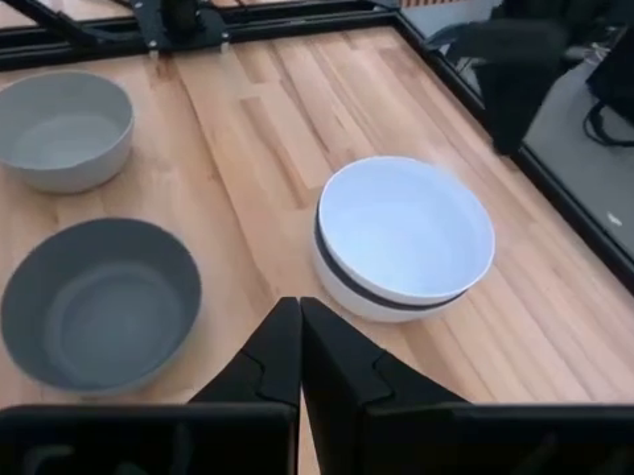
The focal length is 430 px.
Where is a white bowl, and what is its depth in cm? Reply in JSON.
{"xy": [403, 219], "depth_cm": 46.1}
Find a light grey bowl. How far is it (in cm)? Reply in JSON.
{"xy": [57, 120], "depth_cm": 52.7}
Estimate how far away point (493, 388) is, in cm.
39.8
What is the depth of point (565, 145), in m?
2.110
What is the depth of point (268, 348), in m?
0.075
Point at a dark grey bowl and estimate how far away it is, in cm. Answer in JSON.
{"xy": [103, 289], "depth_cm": 41.3}
